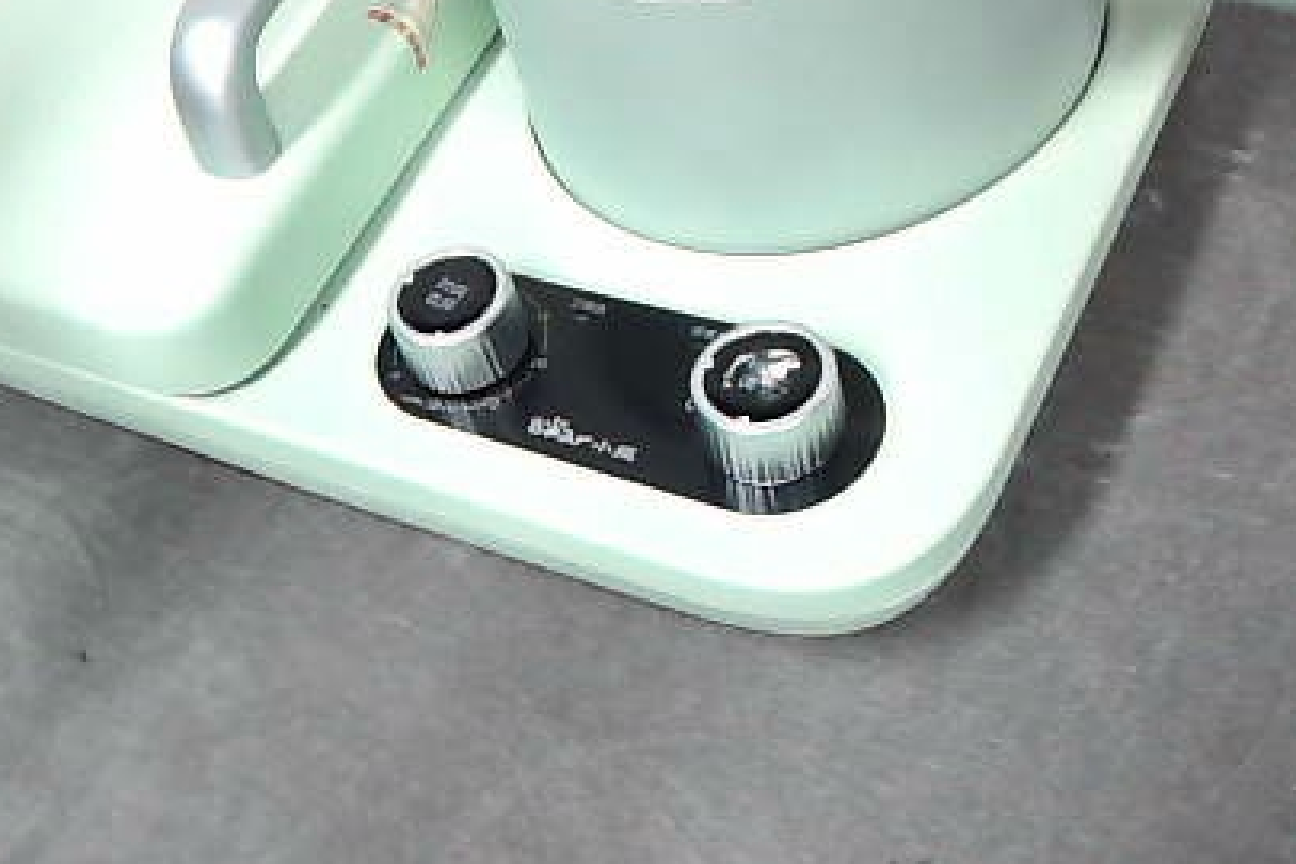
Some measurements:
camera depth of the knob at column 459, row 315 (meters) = 0.361
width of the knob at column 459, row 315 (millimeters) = 33
